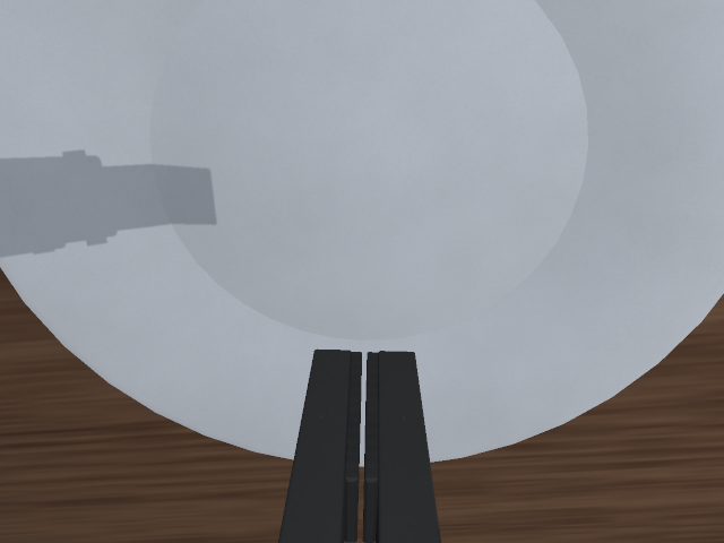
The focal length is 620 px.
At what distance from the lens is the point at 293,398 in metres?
0.23

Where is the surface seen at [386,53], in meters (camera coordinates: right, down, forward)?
(0.007, -0.060, 0.171)

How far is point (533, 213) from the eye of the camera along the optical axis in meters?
0.20

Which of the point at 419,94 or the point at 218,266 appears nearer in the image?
the point at 419,94

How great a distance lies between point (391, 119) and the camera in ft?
0.59

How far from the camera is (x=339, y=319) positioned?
0.22m

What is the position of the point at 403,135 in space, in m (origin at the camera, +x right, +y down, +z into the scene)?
(0.012, -0.041, 0.184)

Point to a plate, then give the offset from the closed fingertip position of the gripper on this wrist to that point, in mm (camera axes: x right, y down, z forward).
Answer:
[364,199], offset (1, -46, 65)

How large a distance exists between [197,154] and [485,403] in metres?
0.14

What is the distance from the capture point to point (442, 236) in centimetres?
20.3

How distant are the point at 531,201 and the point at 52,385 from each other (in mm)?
197

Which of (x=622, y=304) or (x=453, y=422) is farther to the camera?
(x=453, y=422)

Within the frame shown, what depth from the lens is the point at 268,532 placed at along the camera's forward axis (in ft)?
0.99

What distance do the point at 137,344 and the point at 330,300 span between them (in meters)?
0.07

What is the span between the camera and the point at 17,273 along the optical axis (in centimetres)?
19.2

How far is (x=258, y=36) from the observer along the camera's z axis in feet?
0.55

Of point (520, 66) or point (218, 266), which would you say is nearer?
point (520, 66)

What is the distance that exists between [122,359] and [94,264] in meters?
0.04
